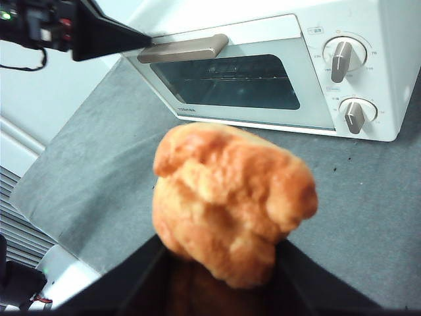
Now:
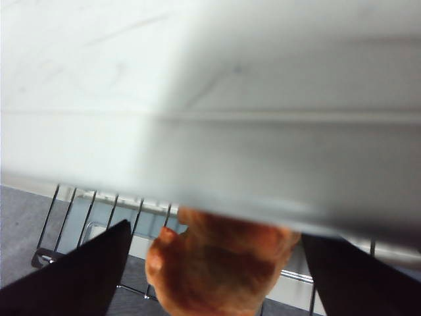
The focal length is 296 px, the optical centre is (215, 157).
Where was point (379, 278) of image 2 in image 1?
on the gripper
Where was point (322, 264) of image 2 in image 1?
on the gripper
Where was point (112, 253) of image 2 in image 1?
on the gripper
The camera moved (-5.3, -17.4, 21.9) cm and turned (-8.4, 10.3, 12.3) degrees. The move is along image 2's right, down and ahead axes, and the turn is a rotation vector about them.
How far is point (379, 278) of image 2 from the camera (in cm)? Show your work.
Same point in image 1: it moves with the camera, so can't triangulate
Estimated depth ≈ 7.6 cm
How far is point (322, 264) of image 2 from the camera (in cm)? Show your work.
Same point in image 1: it moves with the camera, so can't triangulate
Estimated depth ≈ 10.1 cm
